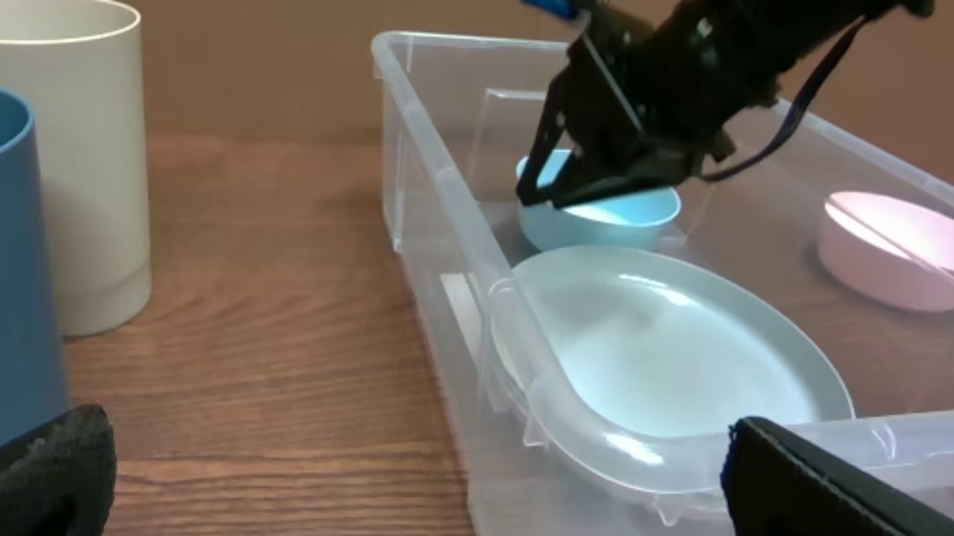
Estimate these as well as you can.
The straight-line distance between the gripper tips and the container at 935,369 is 360 mm.
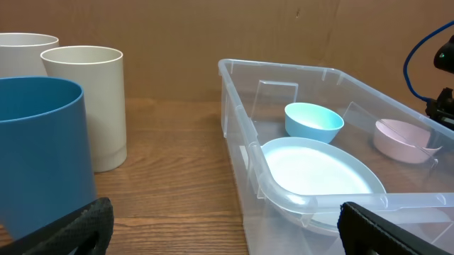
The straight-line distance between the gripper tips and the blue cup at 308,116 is 445 mm.
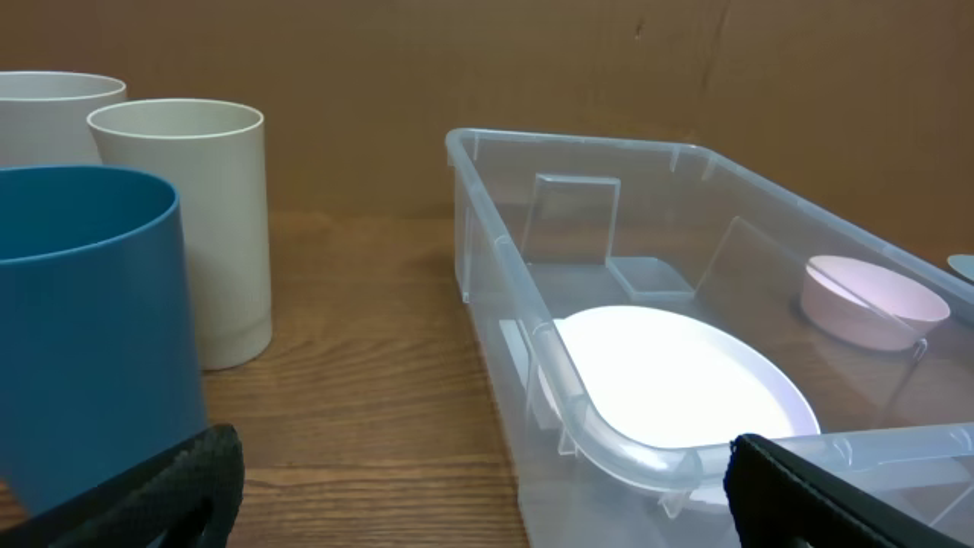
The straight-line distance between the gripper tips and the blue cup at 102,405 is 184 mm.
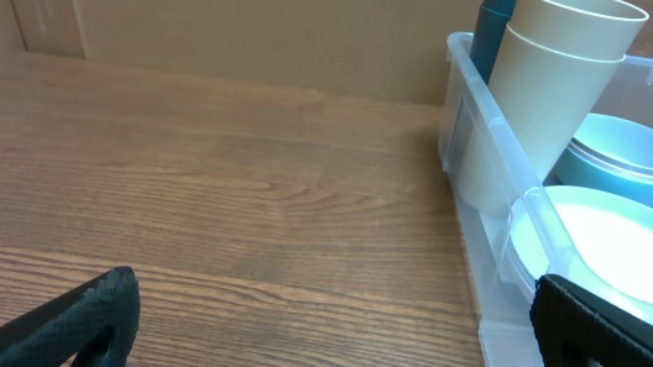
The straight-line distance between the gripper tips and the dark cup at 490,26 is 360 mm.
